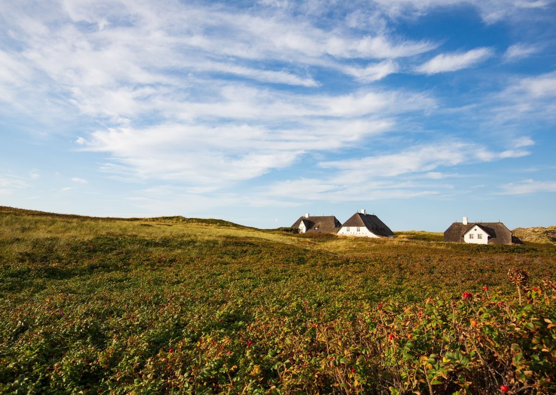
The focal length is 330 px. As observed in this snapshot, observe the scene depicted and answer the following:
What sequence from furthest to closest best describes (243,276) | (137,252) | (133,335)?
(137,252)
(243,276)
(133,335)

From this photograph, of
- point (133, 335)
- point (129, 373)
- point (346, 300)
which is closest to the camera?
point (129, 373)

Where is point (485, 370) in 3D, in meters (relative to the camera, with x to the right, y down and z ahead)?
(2.71, 2.26, 4.34)

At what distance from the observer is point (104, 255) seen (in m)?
24.5

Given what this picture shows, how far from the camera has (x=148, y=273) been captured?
65.9 feet

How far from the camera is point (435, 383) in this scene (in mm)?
4062

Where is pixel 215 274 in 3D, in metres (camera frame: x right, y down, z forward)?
(-3.76, 4.64, 20.05)

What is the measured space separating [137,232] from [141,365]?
29.9 m

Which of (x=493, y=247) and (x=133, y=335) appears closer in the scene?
(x=133, y=335)

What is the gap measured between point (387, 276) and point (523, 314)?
15975 millimetres

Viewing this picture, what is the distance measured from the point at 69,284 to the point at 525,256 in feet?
122

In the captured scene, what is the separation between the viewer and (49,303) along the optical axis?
13344 millimetres

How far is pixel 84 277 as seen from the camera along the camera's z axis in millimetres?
19188

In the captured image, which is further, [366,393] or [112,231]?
[112,231]

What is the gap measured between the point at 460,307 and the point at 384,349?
93.1 inches

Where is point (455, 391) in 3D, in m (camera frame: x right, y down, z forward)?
(2.44, 2.66, 4.57)

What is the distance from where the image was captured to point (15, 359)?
25.6ft

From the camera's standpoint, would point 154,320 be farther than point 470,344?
Yes

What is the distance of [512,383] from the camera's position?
3.96 meters

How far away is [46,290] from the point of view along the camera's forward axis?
1611cm

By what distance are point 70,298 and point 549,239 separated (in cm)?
8595

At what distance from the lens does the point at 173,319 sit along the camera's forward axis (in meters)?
10.9

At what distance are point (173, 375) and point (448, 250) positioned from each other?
37976 millimetres
